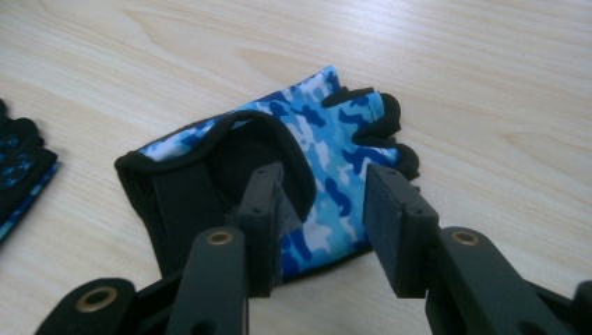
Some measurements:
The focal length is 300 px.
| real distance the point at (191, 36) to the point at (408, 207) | 16.4 cm |
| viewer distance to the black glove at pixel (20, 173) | 13.9 cm |
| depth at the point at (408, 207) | 7.4 cm |
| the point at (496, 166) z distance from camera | 14.2 cm |
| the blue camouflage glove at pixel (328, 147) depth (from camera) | 13.7 cm |
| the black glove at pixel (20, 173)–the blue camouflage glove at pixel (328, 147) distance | 14.3 cm |
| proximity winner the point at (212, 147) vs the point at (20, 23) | the point at (212, 147) |
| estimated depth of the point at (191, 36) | 18.0 cm |
